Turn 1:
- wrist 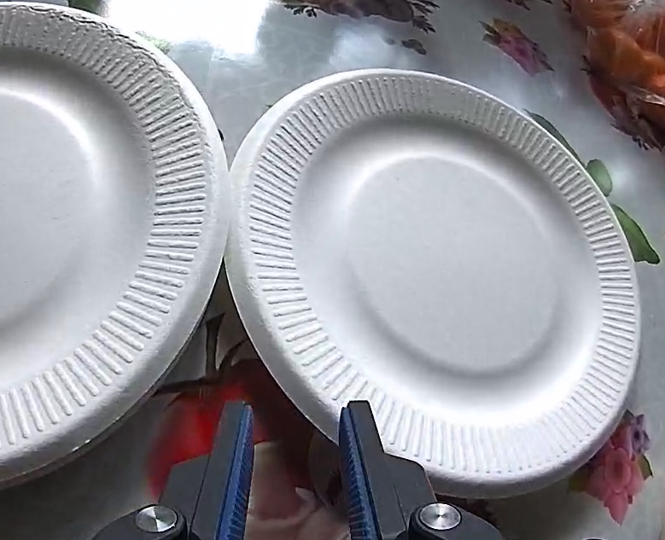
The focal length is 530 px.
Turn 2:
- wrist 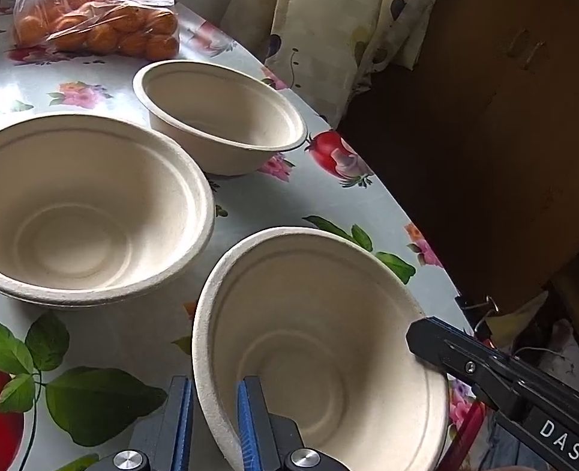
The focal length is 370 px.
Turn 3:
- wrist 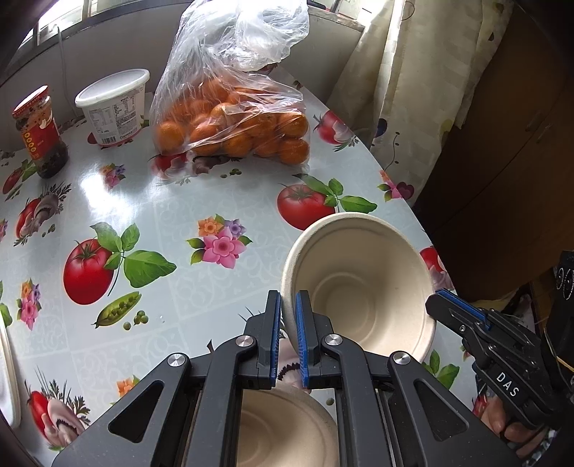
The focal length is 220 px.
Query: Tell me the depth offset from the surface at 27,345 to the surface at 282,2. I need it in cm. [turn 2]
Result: ~38.9 cm.
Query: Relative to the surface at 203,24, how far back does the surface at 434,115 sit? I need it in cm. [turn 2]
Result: ~46.0 cm.
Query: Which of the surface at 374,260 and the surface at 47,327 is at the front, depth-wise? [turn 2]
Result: The surface at 47,327.
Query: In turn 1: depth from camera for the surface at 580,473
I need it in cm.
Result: ~18.2 cm.
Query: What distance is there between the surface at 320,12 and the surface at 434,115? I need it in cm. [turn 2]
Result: ~52.9 cm.
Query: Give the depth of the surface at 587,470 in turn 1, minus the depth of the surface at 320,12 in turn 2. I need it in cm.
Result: -33.6 cm.
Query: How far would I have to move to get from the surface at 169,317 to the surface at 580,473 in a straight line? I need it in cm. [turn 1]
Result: ~16.6 cm.
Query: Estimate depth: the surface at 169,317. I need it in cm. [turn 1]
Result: ~13.5 cm.
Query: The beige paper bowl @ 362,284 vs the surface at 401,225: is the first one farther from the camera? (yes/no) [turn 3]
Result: No.
